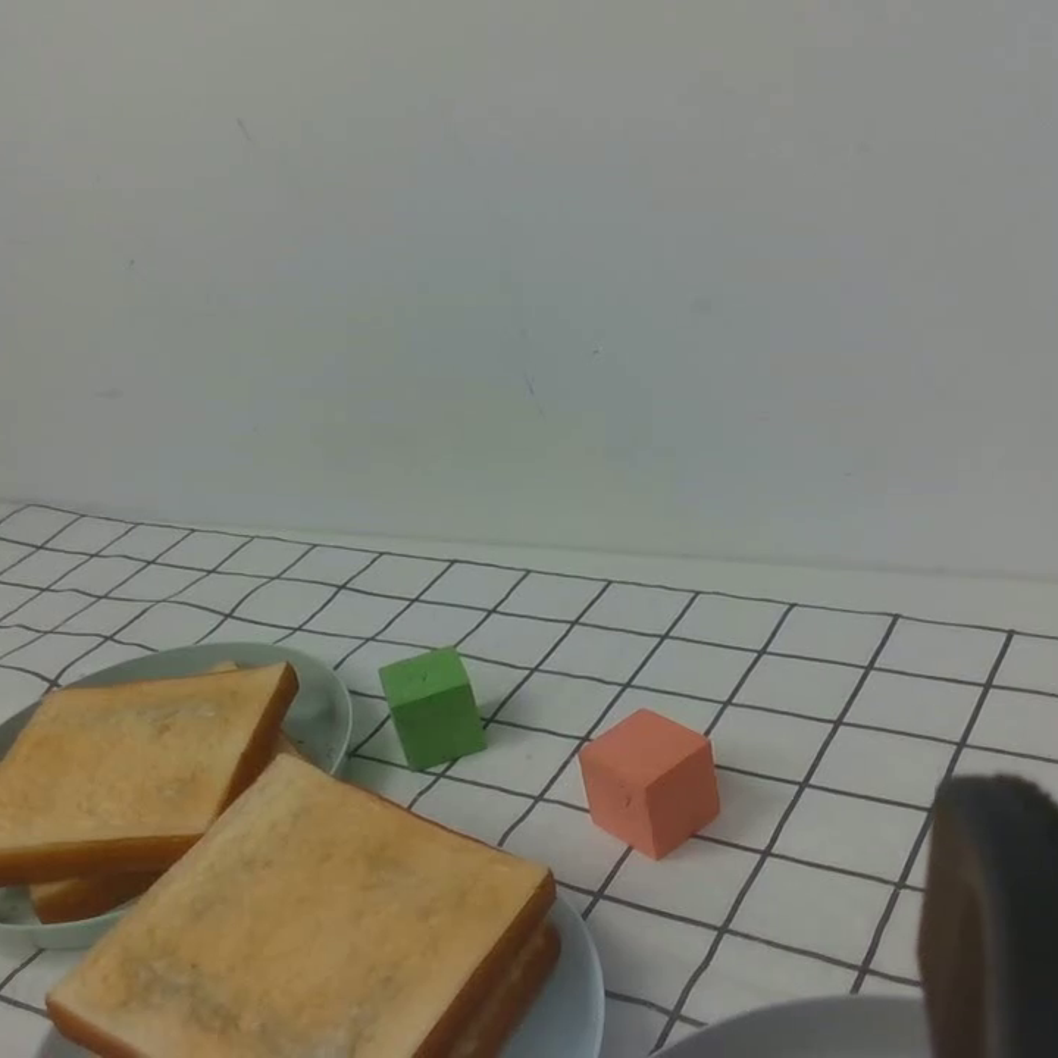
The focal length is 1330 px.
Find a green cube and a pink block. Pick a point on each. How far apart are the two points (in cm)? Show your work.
Green cube: at (425, 681), depth ~ 55.4 cm
Pink block: at (647, 766), depth ~ 48.1 cm
Difference across the image ~ 8.8 cm
Depth difference = 55.4 - 48.1 = 7.3 cm
Straight-line distance = sqrt(difference across the image**2 + depth difference**2) = sqrt(8.8**2 + 7.3**2) = 11.4 cm
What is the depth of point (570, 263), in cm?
61.7
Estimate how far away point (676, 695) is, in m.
0.572
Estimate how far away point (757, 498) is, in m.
0.639
